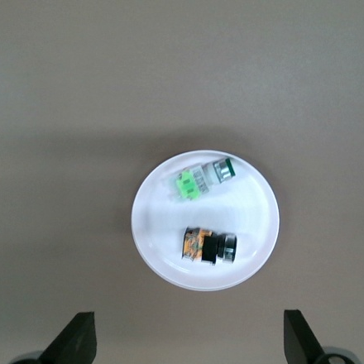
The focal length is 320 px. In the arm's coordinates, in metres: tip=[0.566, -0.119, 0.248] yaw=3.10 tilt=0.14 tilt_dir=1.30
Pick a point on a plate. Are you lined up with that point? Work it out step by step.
Plate: pixel (159, 236)
Where the gripper would land: (205, 197)
Gap right in the picture ≈ -0.062 m
Gap up in the picture ≈ -0.052 m
Picture right, in the arm's axes = (cos(yaw), sin(yaw)) = (cos(3.10), sin(3.10)) = (-0.999, 0.042)
Picture up, in the arm's axes = (-sin(yaw), cos(yaw)) = (-0.042, -0.999)
Move = gap right · picture right + gap up · picture up = -0.062 · (-0.999, 0.042) + (-0.052) · (-0.042, -0.999) = (0.064, 0.049) m
Goal = tip + move = (0.566, -0.119) + (0.064, 0.049) = (0.630, -0.070) m
Length of the move = √(0.064² + 0.049²) = 0.081 m
Lined up (within 0.02 m)? 0.081 ≥ 0.02, so no
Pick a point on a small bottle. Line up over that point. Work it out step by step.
Small bottle: pixel (209, 246)
Where the gripper would land: (205, 197)
Gap right in the picture ≈ 0.004 m
Gap up in the picture ≈ -0.056 m
Picture right, in the arm's axes = (cos(yaw), sin(yaw)) = (cos(3.10), sin(3.10)) = (-0.999, 0.042)
Picture up, in the arm's axes = (-sin(yaw), cos(yaw)) = (-0.042, -0.999)
Move = gap right · picture right + gap up · picture up = 0.004 · (-0.999, 0.042) + (-0.056) · (-0.042, -0.999) = (-0.002, 0.056) m
Goal = tip + move = (0.566, -0.119) + (-0.002, 0.056) = (0.564, -0.063) m
Length of the move = √((-0.002)² + 0.056²) = 0.056 m
Lined up already (within 0.02 m)? 0.056 ≥ 0.02, so no
